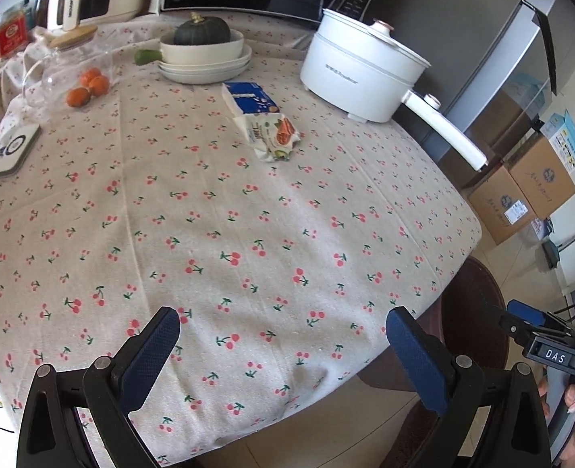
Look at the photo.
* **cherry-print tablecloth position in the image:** 231,228
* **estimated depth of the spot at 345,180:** 12.3 in
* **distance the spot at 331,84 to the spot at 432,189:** 10.4 in
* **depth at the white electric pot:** 13.4 in
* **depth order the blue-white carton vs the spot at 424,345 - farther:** the blue-white carton
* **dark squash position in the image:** 202,32
